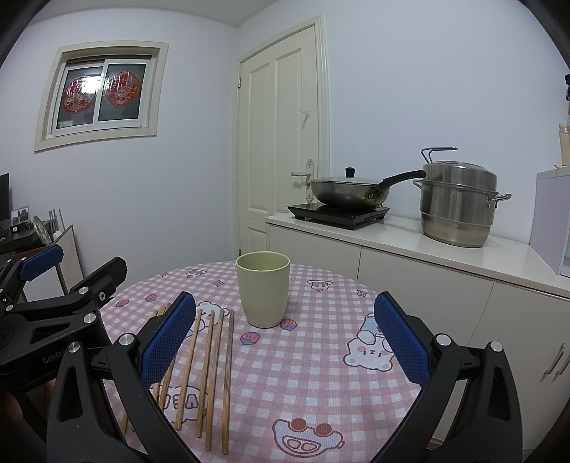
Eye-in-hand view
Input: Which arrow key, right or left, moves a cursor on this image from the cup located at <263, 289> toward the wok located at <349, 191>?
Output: right
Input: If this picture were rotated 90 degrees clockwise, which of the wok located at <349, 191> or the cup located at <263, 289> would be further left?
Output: the cup
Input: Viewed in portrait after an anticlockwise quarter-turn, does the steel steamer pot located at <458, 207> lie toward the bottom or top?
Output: top
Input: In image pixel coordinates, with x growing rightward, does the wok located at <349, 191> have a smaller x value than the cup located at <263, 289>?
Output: no
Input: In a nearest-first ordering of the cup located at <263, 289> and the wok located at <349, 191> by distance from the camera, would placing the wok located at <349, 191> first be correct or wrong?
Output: wrong
